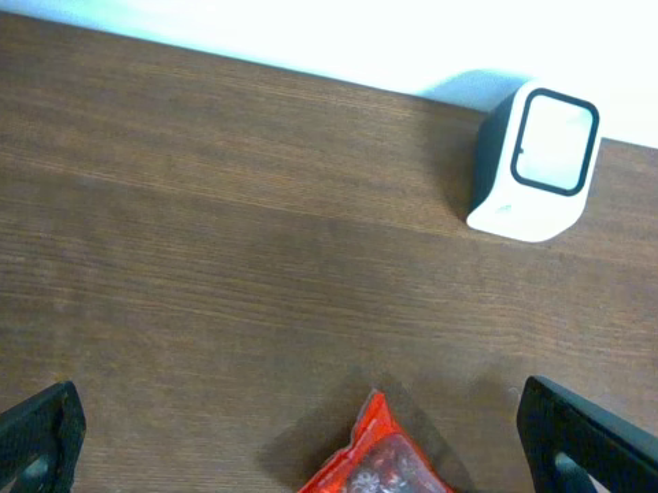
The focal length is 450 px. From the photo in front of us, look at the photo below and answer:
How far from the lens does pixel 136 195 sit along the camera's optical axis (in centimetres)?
37.4

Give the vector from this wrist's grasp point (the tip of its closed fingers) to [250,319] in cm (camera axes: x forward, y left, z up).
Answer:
(27.4, 6.0, -2.7)

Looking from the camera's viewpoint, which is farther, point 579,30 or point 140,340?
point 579,30

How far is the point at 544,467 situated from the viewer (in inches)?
3.43

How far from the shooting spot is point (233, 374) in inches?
13.96

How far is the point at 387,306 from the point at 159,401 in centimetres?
20.5

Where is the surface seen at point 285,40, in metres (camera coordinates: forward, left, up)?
(0.414, 0.041, 0.193)

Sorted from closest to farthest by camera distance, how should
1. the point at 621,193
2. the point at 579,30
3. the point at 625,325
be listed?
the point at 579,30 < the point at 625,325 < the point at 621,193

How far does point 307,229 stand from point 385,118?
0.481 feet

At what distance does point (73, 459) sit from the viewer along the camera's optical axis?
9.1 cm

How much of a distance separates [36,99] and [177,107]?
12.1 cm

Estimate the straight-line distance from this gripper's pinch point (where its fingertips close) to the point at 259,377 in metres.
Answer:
0.278

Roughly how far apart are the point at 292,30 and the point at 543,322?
0.360 m

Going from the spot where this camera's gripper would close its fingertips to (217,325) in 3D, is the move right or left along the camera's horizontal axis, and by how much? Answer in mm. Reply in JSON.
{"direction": "left", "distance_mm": 86}

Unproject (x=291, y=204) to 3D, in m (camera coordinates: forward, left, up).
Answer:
(0.406, 0.035, 0.038)

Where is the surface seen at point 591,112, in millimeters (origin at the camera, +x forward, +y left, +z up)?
(400, -230, 117)

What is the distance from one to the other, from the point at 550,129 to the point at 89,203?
40.0cm

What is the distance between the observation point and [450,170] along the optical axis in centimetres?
45.5

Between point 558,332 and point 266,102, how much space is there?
1.171ft

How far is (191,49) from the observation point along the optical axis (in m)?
0.424

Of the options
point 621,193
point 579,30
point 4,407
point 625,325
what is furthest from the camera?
point 621,193

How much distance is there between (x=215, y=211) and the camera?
15.23 inches

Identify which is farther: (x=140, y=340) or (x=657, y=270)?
(x=657, y=270)

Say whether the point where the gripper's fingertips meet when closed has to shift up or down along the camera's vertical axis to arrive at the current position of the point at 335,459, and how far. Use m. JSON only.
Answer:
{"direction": "down", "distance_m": 0.128}

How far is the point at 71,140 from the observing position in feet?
1.226

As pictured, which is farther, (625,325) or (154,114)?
(625,325)

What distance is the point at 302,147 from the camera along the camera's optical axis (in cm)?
42.4
